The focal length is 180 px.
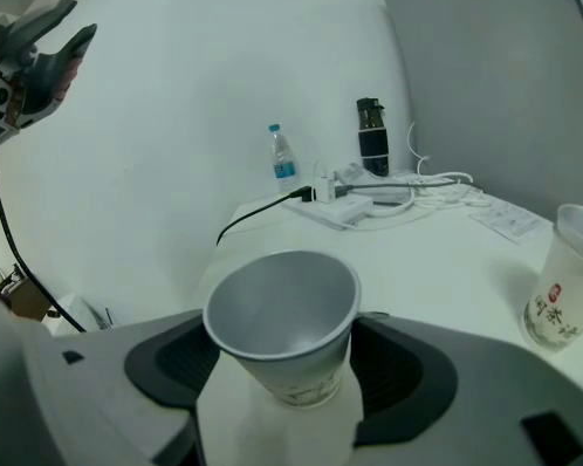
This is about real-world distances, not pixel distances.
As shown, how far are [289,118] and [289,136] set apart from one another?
0.186 ft

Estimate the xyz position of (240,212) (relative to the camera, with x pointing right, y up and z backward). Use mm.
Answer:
(-156, 63, -524)

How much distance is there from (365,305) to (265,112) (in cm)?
57.4

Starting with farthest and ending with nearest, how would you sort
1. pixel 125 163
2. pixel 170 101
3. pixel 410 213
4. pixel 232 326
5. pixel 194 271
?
1. pixel 194 271
2. pixel 125 163
3. pixel 170 101
4. pixel 410 213
5. pixel 232 326

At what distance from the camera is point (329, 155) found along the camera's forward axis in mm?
562

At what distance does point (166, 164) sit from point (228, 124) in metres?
0.261

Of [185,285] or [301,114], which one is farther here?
[185,285]

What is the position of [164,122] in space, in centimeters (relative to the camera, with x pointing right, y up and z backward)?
(-42.5, 37.0, -44.8)

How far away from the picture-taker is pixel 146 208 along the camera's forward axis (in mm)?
563

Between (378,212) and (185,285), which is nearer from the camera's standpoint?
(378,212)

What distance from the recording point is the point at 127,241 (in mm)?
608

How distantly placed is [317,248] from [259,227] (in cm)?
16.8

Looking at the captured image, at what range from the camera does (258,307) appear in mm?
97

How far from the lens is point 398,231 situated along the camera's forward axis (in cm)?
25.9

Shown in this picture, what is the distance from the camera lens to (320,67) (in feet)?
1.413

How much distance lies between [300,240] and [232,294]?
8.71 inches

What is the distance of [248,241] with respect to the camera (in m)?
0.342

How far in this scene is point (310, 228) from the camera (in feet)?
1.094

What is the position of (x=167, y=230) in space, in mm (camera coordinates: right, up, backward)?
(-490, 8, -611)

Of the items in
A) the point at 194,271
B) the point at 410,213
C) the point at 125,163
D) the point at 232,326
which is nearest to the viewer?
the point at 232,326

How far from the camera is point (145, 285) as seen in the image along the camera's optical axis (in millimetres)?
717

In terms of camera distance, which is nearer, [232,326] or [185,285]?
[232,326]
